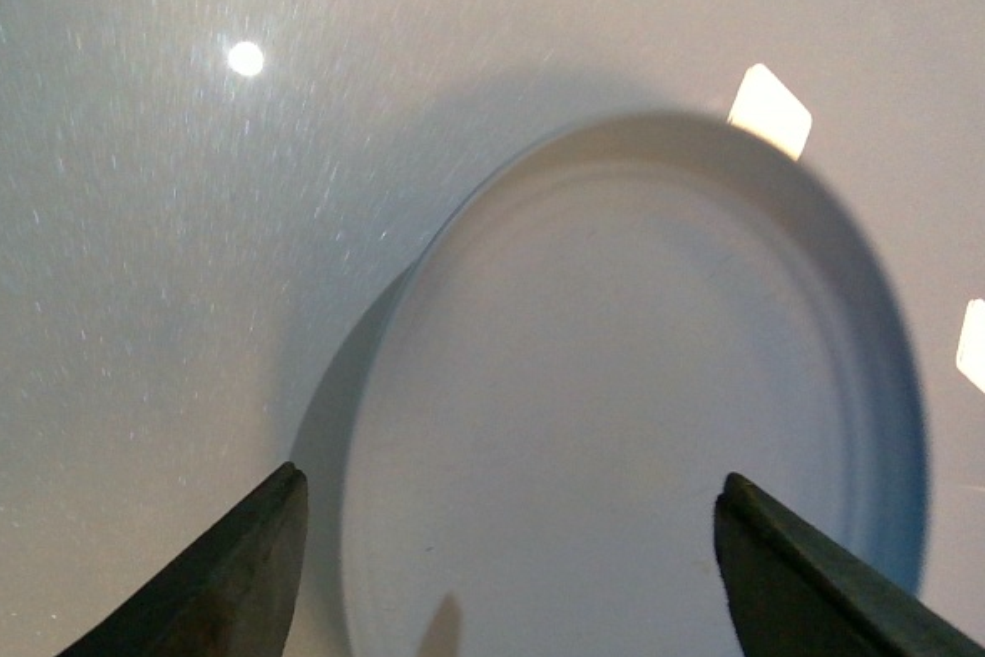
Determine the left-right offset of the plate at (x=634, y=443) from the fingertips. Give it in millimetres. Leave out the unit. Positive means right.
43
Depth reading at the plate at (x=634, y=443), in millimetres? Leave out the unit.
187
